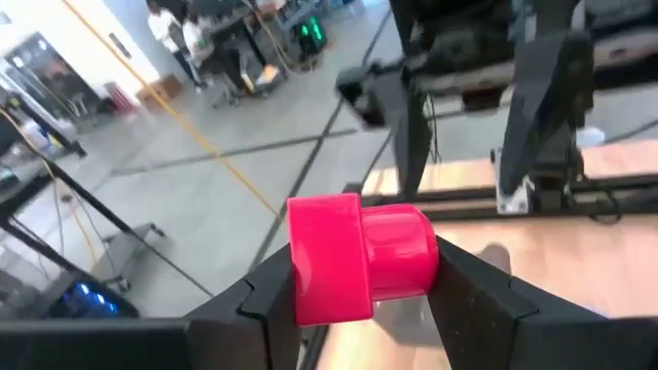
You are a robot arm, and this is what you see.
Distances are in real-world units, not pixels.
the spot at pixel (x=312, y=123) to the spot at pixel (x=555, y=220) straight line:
272.8 cm
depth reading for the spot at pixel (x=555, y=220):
56.1 cm
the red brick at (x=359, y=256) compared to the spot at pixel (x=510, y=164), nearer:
the red brick at (x=359, y=256)
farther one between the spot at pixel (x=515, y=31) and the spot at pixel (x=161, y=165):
the spot at pixel (x=161, y=165)
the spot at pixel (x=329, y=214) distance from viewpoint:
8.9 cm
